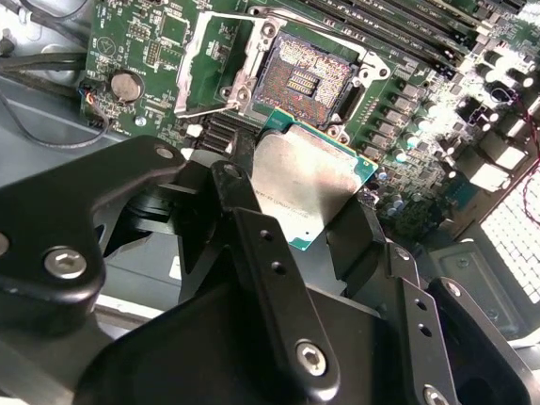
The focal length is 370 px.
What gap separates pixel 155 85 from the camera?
26.2cm

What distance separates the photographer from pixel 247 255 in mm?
80

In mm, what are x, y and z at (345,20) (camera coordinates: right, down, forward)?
(48, -115, 232)

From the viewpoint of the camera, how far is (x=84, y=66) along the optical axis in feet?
0.87

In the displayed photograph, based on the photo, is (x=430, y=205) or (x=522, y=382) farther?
(x=430, y=205)

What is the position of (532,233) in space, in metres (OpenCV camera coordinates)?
(0.170, 0.020, 0.238)

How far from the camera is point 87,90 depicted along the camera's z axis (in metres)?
0.25

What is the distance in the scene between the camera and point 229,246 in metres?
0.09

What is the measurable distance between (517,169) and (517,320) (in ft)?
0.35

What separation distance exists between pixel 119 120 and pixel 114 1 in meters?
0.08

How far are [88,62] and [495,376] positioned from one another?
0.920ft

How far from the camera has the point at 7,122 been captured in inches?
9.70

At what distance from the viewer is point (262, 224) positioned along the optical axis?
0.303 ft

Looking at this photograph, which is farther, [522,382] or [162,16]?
[162,16]

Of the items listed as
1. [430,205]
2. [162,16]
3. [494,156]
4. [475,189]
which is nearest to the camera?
[162,16]

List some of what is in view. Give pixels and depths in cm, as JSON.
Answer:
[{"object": "cpu cover", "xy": [209, 68], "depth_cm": 25.4}]

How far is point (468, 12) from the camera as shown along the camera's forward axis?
0.23 meters
